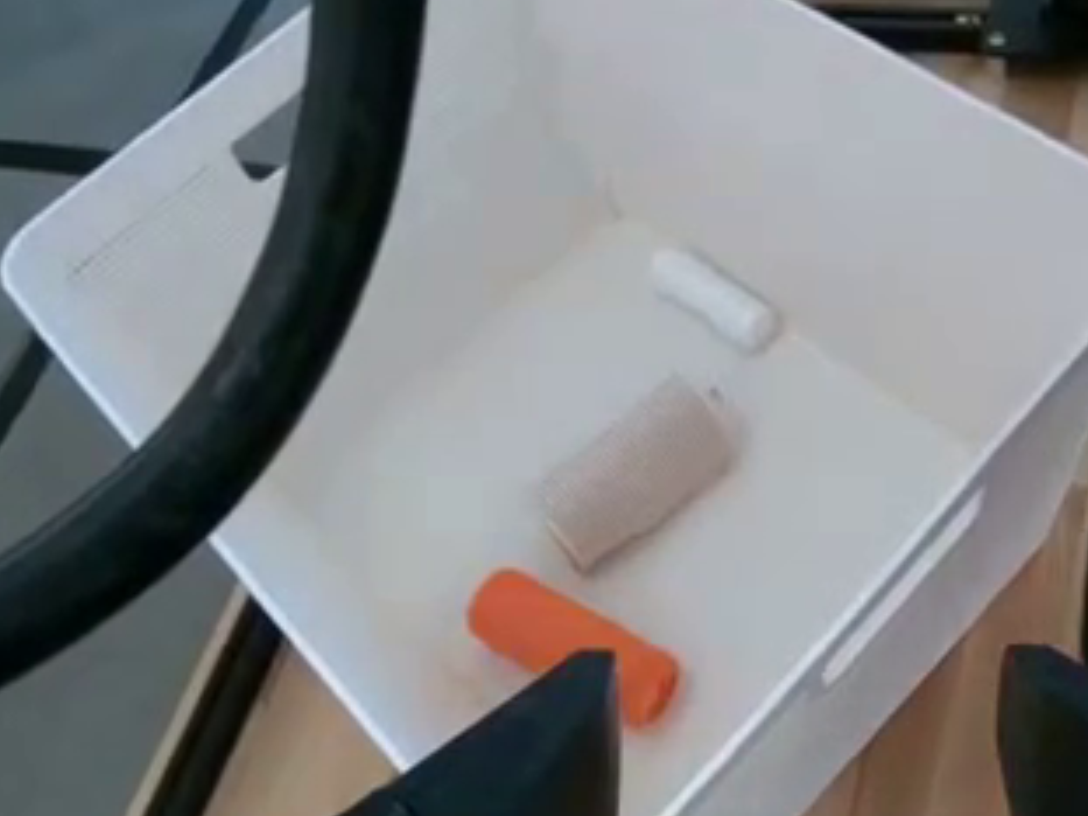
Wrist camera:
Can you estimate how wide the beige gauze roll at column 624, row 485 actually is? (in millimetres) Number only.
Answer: 54
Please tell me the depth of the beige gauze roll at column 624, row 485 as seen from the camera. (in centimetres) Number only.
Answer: 57.0
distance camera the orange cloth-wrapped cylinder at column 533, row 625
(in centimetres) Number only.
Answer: 55.2
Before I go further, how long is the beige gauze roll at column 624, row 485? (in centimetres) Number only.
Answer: 10.6
